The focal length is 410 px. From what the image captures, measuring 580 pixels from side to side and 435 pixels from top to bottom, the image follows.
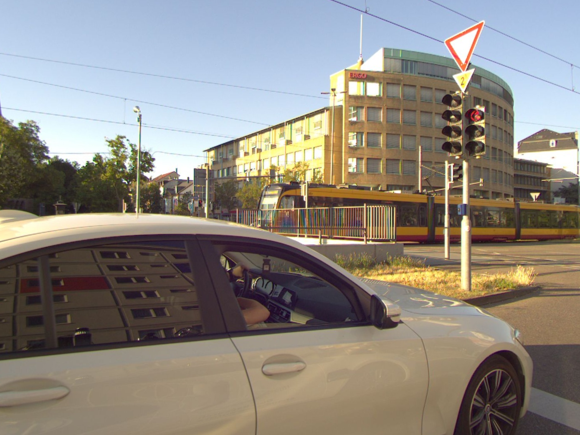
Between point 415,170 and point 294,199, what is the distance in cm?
4315

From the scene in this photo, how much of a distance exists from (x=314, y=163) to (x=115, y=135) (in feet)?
107

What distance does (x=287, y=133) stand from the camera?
7836 centimetres

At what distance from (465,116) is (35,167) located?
193ft

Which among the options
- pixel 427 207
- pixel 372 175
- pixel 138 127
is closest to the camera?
pixel 427 207

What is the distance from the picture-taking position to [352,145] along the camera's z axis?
58722 mm

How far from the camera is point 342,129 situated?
5855 cm

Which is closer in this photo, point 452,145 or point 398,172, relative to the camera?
point 452,145

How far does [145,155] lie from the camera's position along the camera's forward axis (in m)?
54.0

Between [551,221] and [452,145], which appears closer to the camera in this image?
[452,145]

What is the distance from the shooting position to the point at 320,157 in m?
68.7

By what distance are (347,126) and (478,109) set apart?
172 ft

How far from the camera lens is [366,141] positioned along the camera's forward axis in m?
59.5

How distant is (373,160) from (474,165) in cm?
1926

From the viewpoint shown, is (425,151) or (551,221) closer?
(551,221)

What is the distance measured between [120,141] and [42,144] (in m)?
11.5

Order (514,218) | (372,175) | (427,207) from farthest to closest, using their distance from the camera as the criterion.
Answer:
(372,175) > (514,218) > (427,207)

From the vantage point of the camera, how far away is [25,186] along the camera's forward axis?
183 ft

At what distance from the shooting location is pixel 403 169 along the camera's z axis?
200ft

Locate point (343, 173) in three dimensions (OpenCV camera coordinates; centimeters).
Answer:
(749, -597, 5864)

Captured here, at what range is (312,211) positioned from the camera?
1650 centimetres

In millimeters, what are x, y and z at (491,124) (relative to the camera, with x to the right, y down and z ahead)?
(33646, -15032, 72142)

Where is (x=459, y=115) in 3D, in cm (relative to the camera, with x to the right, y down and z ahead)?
(298, -174, 758)
